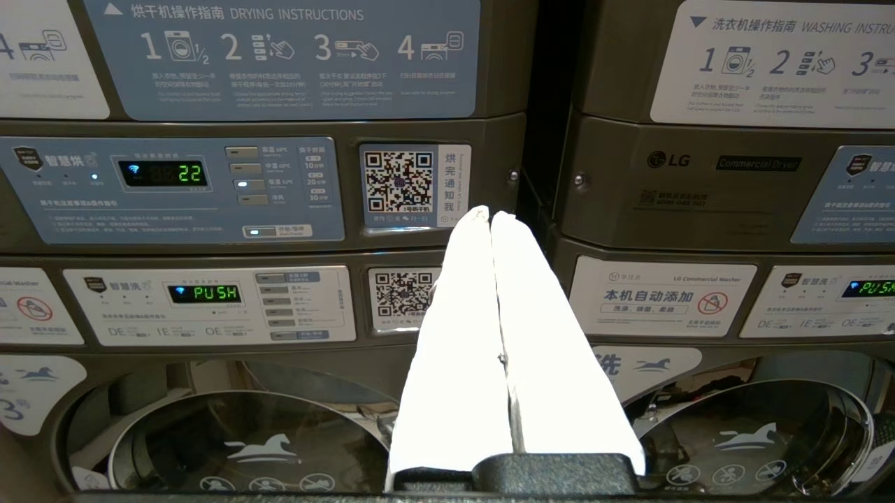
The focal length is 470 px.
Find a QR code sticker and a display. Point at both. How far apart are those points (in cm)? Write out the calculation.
QR code sticker: at (396, 170), depth ≈ 42.3 cm
Display: at (147, 173), depth ≈ 40.3 cm
Difference across the image ≈ 21.5 cm
Depth difference = 42.3 − 40.3 = 2.0 cm
Total distance = √(difference across the image² + depth difference²) = √(21.5² + 2.0²) = 21.6 cm
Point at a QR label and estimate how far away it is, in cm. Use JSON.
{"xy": [402, 283], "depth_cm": 49.6}
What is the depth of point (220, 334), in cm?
51.2
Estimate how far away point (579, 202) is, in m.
0.469
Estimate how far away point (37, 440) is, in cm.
62.1
